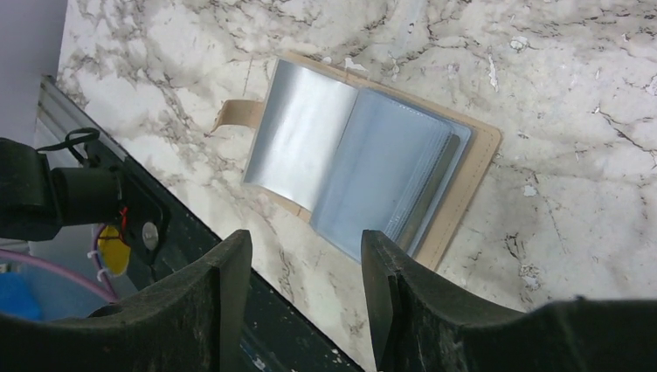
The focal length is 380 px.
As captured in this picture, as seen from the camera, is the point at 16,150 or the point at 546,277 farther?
the point at 16,150

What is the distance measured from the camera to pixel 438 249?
0.214m

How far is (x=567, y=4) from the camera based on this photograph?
17.7cm

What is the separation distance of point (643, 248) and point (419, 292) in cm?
14.1

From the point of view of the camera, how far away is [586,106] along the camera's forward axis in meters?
0.173

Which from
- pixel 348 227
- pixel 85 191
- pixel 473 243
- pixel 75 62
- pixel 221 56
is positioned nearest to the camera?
pixel 473 243

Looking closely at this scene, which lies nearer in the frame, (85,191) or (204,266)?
(204,266)

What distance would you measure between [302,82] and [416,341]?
20.6 cm

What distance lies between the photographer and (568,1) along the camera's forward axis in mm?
176

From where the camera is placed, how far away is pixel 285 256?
0.287m

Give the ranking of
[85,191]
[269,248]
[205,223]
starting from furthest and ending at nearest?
1. [85,191]
2. [205,223]
3. [269,248]

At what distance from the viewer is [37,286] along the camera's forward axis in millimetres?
618

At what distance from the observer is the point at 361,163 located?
0.753ft

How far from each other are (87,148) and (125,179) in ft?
0.344

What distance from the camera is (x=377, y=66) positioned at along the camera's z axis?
0.236 m

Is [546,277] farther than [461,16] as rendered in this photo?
No

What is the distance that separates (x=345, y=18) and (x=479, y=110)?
109 millimetres

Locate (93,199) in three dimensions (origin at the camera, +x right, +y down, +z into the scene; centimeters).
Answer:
(-24.6, 1.4, 39.0)

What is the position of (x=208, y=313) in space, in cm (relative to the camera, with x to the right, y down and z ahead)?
(-2.9, 3.0, 8.9)

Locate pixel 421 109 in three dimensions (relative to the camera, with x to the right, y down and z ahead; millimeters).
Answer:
(51, -42, 210)

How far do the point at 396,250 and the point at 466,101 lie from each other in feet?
0.397

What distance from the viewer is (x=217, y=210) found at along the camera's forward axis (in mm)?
334

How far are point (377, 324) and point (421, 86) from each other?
0.492 ft
